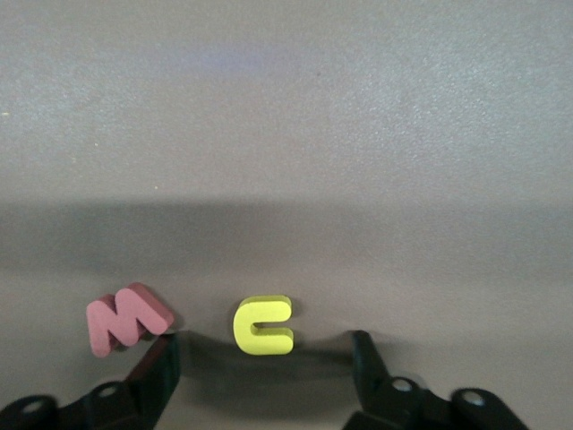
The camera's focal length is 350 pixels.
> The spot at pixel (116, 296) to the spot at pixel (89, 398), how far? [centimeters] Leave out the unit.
4.7
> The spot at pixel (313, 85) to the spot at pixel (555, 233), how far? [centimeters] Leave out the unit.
11.4
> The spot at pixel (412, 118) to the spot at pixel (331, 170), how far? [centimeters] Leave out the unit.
3.7
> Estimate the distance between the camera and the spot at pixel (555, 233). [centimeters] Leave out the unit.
13.9
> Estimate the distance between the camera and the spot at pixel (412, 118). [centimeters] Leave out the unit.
13.6
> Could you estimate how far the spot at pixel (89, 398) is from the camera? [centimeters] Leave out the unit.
10.5
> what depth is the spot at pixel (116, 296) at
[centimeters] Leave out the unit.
14.5
